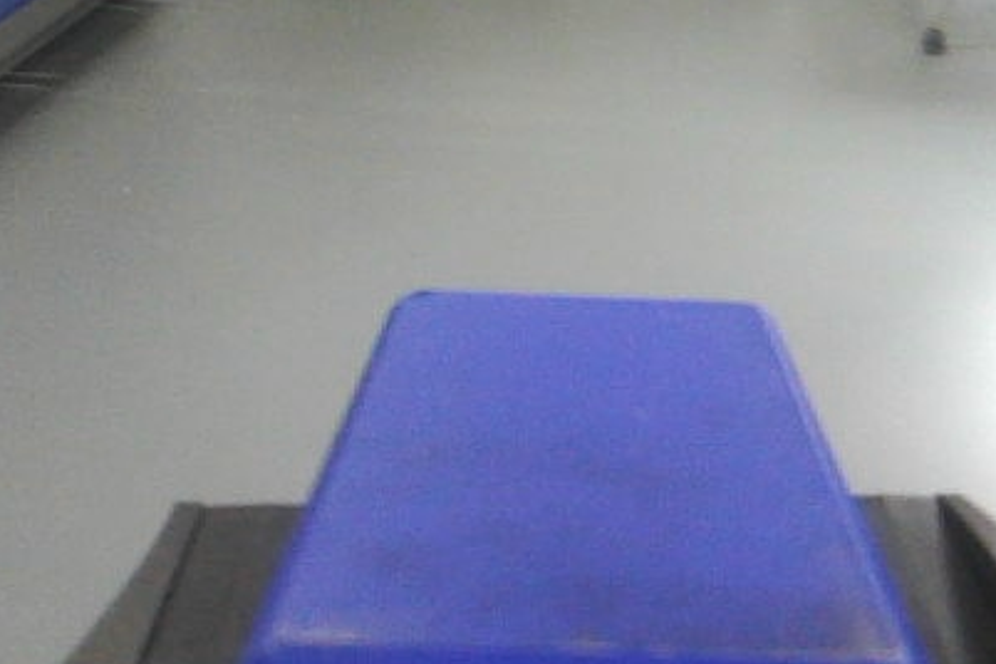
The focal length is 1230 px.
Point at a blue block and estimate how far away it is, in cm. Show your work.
Position in the image: (583, 635)
Opposite edges: (271, 588), (893, 588)
Apparent size = 893 - 271 = 622 px
Real size ≈ 4.1 cm
Depth = focal length × real size / apparent size = 1230 × 4.1 / 622 = 8.1 cm
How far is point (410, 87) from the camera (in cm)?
263.9
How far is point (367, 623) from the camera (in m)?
0.077
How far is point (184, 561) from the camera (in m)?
0.097
